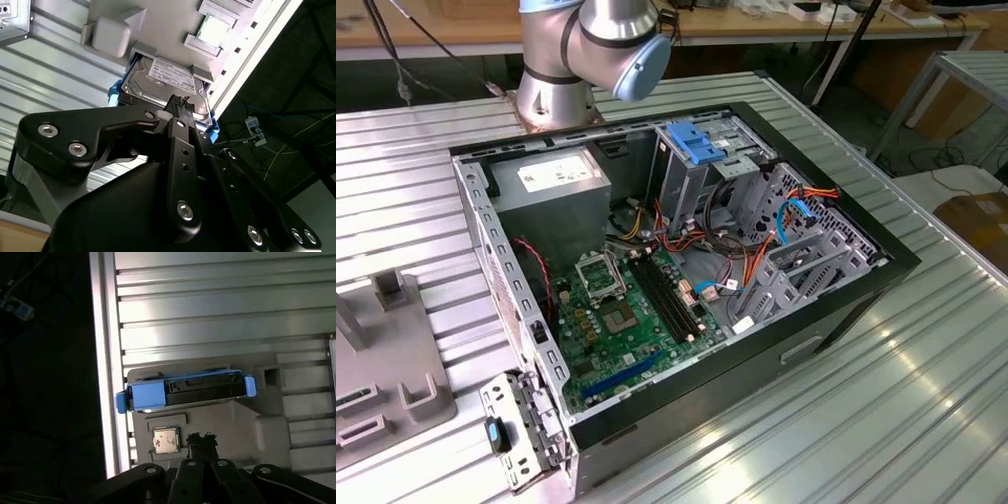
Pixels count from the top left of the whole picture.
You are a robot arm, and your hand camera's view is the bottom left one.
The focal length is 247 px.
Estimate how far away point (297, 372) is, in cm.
36.0
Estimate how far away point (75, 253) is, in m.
1.184
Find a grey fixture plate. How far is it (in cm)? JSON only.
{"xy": [258, 423], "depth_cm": 21.4}
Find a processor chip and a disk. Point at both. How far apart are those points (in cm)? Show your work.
Processor chip: at (166, 439), depth ~ 33.1 cm
Disk: at (187, 389), depth ~ 20.2 cm
Gap across the image ~ 8.8 cm
Depth gap = 33.1 - 20.2 = 12.9 cm
Total distance = sqrt(gap across the image**2 + depth gap**2) = sqrt(8.8**2 + 12.9**2) = 15.6 cm
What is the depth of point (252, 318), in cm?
36.1
